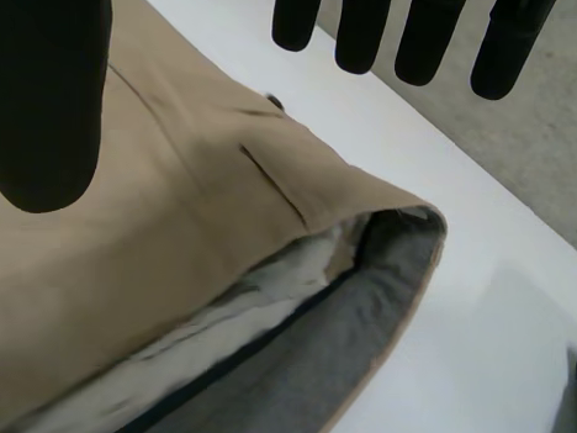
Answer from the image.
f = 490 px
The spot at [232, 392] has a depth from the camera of 0.20 metres.
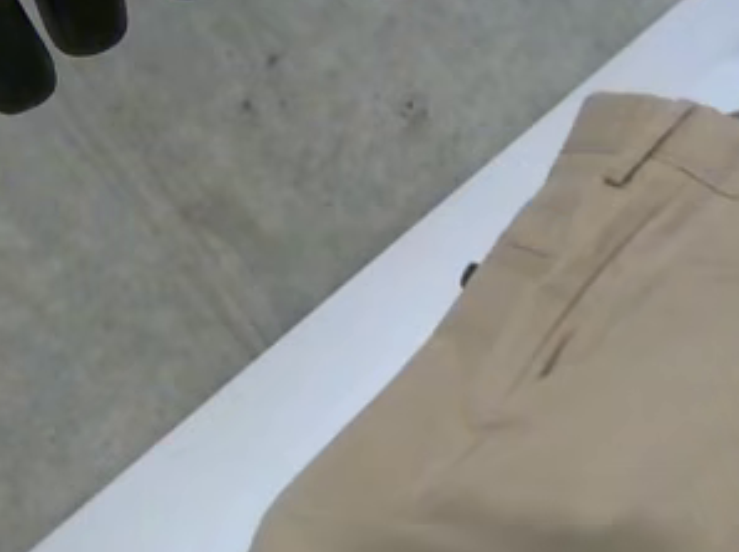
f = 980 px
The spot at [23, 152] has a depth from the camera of 0.68 metres.
